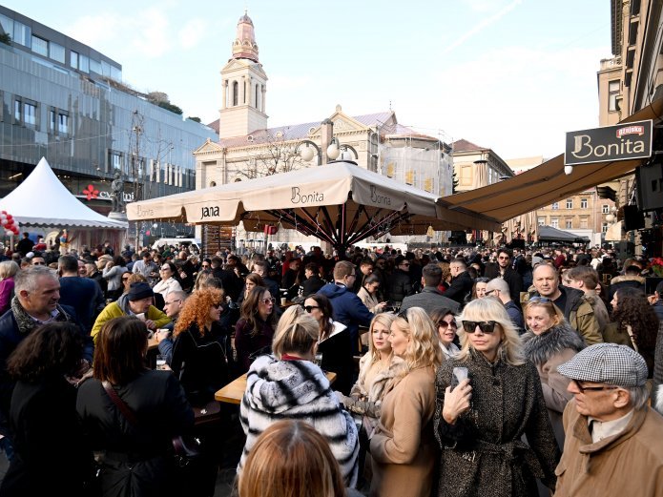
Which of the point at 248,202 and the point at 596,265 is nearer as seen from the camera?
the point at 248,202

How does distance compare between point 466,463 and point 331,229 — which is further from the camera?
point 331,229

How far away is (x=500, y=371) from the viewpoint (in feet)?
7.85

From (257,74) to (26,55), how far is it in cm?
3524

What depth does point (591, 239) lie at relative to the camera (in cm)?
5846

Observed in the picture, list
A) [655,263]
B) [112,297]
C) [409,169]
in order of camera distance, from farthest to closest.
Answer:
1. [409,169]
2. [112,297]
3. [655,263]

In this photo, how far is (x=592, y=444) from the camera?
176 cm

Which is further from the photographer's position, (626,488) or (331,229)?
(331,229)

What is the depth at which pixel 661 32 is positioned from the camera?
7.88 m

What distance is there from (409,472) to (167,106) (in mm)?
70177

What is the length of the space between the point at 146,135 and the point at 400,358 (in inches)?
2216

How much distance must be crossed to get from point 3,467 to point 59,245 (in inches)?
710

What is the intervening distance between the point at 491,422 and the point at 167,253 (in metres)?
18.5

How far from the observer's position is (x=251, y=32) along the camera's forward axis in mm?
73447

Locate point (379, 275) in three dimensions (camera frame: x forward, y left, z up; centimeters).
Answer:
(738, -81, -45)

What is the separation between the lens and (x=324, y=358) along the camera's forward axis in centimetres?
428

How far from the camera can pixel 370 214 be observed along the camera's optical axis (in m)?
10.4

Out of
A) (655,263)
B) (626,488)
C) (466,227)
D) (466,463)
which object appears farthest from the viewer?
(466,227)

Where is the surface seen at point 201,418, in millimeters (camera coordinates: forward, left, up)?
(3605, 1047, -1375)

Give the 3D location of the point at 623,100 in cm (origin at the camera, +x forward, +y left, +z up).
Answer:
(1917, -1311, 664)

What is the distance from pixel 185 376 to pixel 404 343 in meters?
1.94

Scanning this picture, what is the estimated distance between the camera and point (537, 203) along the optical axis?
11.2m

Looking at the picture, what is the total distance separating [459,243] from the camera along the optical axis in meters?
35.6
